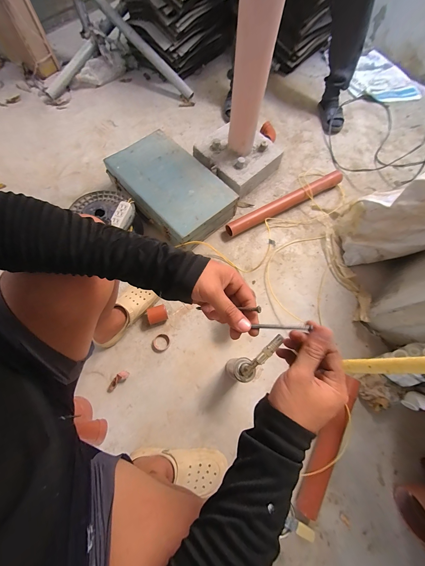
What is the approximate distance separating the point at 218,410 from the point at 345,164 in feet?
4.130

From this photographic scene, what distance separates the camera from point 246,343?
0.792 meters

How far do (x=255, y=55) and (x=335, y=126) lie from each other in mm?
758

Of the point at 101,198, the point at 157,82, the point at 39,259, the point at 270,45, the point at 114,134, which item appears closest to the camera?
the point at 39,259

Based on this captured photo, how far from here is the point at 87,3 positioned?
1.043 meters

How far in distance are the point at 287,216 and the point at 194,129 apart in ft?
2.176

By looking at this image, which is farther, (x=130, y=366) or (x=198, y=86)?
(x=198, y=86)

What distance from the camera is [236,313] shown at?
0.894 feet

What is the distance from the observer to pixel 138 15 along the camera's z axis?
1104 millimetres

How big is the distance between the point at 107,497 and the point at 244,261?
77.5 cm

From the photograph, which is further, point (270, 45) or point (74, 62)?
point (74, 62)

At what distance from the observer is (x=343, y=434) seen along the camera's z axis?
655 mm

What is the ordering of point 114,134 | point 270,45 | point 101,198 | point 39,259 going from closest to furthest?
point 39,259, point 270,45, point 101,198, point 114,134

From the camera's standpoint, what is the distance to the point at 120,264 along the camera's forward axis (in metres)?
0.291

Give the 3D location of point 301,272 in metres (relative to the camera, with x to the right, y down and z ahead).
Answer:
(0.365, -0.042, 0.921)

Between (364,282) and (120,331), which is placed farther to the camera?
(364,282)

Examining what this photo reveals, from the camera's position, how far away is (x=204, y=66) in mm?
1311

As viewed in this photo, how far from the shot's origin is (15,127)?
3.609ft

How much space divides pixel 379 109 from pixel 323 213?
2.760 ft

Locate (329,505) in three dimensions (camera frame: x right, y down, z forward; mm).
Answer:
(338, 647, 652)

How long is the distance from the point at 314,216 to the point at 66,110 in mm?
1391

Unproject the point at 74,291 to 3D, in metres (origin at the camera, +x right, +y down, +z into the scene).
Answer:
(-0.233, 0.015, 0.369)

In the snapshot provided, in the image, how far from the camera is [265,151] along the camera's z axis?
0.980 m
